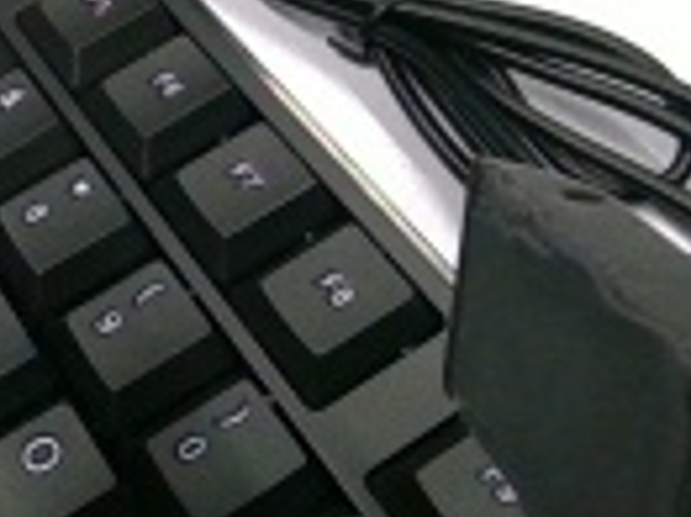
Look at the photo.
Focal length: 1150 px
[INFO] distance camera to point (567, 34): 0.175 m
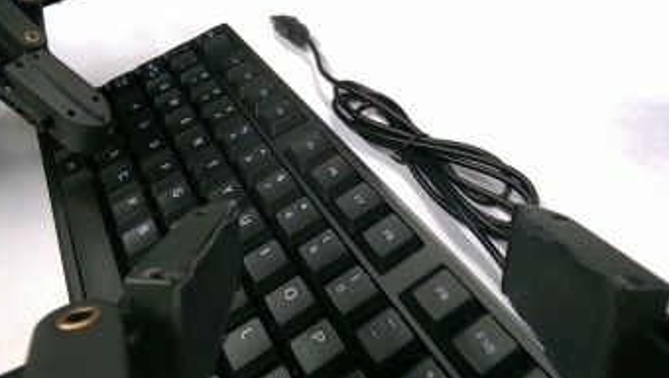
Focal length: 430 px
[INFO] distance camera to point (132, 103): 0.234 m
